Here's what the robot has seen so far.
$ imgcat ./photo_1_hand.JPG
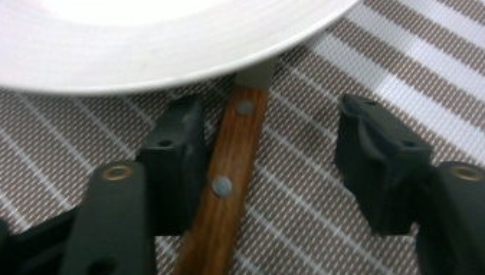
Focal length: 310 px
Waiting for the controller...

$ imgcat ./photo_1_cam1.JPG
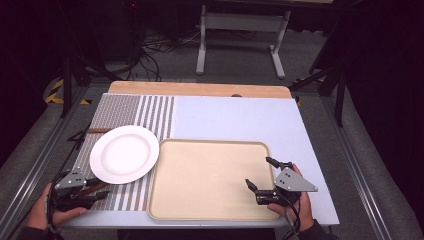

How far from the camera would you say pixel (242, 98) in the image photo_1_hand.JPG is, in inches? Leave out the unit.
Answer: 4.2
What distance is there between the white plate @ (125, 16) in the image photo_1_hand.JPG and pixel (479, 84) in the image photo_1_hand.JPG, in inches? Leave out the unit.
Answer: 5.4
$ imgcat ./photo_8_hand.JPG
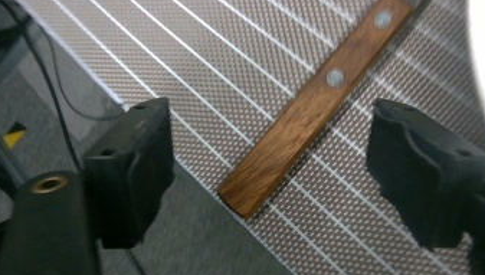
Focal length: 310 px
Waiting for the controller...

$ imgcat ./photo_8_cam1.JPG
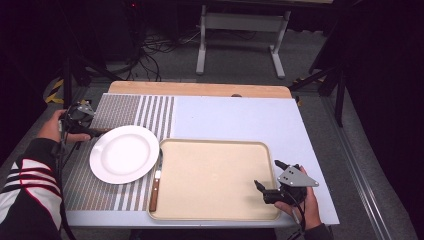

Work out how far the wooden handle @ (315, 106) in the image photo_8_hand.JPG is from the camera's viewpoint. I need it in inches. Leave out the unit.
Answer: 4.5
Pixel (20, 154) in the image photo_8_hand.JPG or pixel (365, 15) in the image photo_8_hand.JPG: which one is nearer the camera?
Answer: pixel (365, 15) in the image photo_8_hand.JPG
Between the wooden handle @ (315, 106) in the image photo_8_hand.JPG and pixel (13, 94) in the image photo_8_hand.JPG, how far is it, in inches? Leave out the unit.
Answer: 49.7
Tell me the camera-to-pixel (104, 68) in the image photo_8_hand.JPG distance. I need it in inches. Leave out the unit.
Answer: 5.8
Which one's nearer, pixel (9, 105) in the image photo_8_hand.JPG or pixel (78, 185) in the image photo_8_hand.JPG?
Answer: pixel (78, 185) in the image photo_8_hand.JPG
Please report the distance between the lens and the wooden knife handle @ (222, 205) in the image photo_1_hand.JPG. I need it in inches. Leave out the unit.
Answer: 3.5
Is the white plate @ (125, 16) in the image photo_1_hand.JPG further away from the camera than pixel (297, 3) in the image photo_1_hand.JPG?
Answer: yes
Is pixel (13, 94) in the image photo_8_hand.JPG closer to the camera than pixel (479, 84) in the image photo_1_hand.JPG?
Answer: no
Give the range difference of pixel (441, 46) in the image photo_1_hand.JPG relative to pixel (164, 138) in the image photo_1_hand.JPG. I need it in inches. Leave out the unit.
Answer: 1.8
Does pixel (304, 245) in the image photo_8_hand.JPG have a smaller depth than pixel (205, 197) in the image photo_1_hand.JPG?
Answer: no
